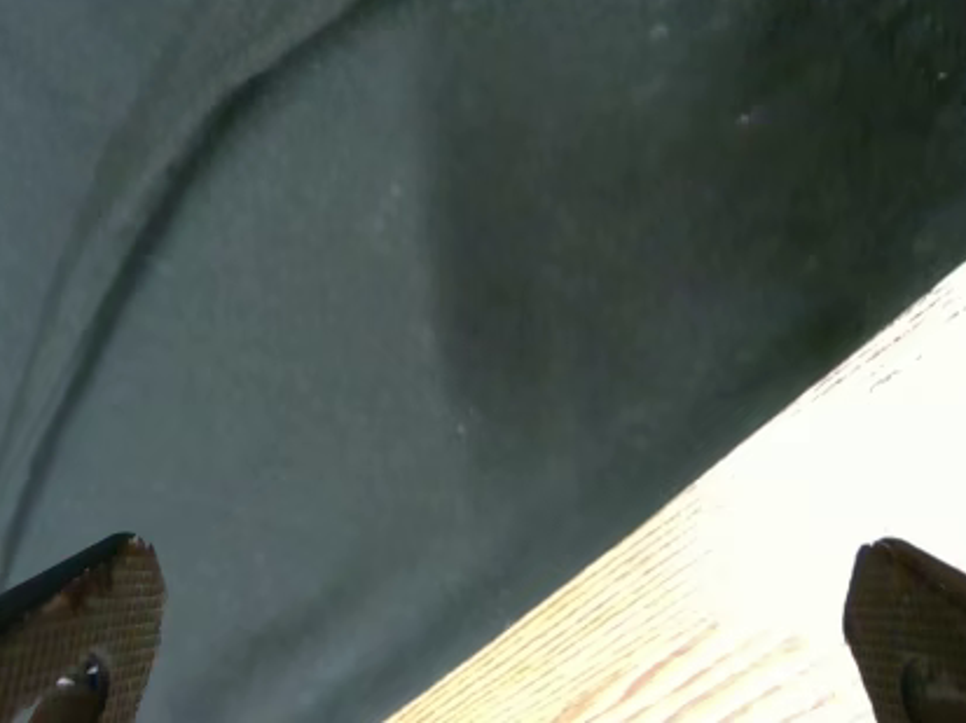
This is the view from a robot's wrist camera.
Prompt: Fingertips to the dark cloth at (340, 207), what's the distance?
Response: Something like 4.0 inches.

